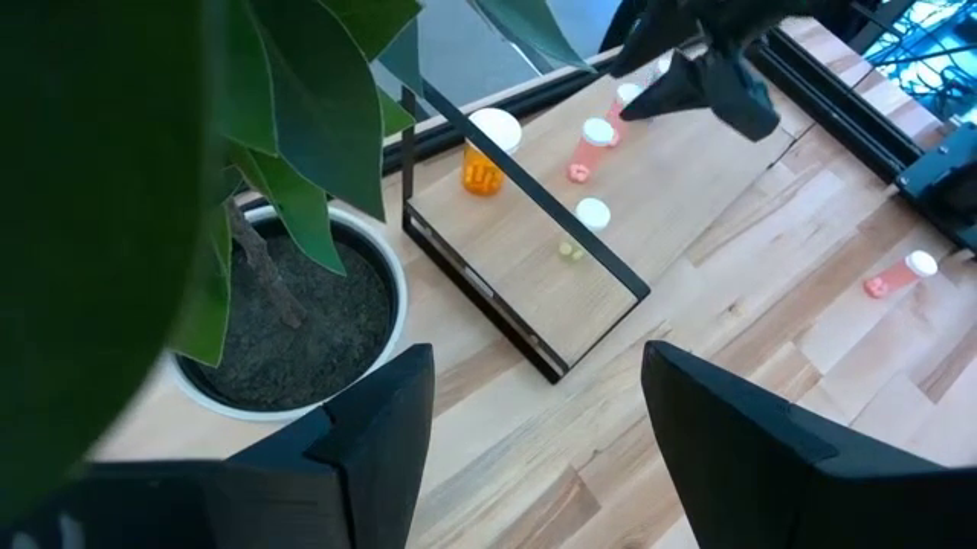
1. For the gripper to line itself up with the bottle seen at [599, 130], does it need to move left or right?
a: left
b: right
b
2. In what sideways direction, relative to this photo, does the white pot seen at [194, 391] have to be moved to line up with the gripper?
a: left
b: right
b
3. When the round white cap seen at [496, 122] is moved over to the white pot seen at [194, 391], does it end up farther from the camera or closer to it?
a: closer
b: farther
a
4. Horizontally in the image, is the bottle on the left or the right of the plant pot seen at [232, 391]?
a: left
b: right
b
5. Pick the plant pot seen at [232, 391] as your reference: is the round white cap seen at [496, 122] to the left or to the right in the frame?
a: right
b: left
a
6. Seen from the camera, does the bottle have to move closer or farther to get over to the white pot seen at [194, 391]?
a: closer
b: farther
a
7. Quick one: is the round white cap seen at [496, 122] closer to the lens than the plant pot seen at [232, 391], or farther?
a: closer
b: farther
b
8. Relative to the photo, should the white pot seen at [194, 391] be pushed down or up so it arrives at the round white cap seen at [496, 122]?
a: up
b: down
a
